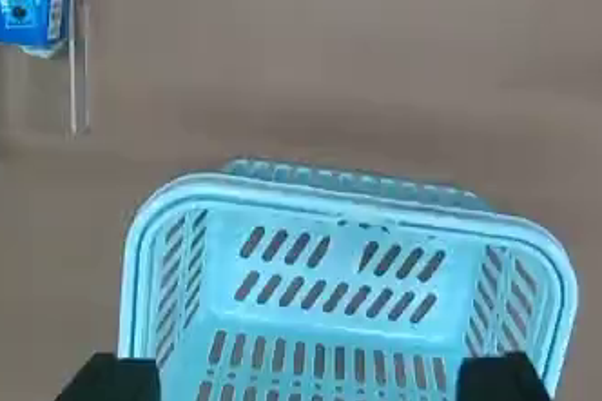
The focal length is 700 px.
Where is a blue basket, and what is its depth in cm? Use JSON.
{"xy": [309, 307], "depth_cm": 69.0}
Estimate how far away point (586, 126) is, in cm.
64.8
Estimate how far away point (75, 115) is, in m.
0.637
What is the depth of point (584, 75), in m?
0.636
